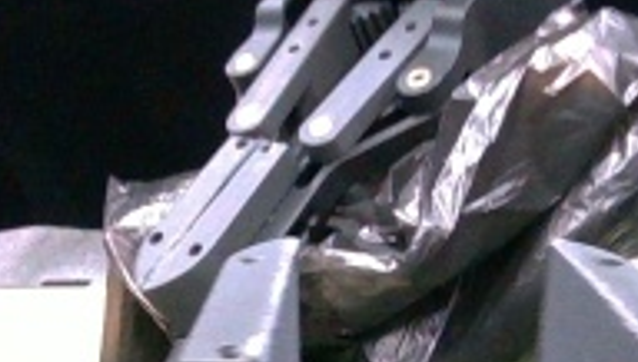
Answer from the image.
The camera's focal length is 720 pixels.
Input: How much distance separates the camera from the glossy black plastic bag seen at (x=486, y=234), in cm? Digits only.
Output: 14.2
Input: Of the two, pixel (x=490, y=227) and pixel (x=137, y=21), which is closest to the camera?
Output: pixel (x=490, y=227)
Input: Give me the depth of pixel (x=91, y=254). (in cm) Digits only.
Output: 168.3
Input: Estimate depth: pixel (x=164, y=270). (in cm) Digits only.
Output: 13.7
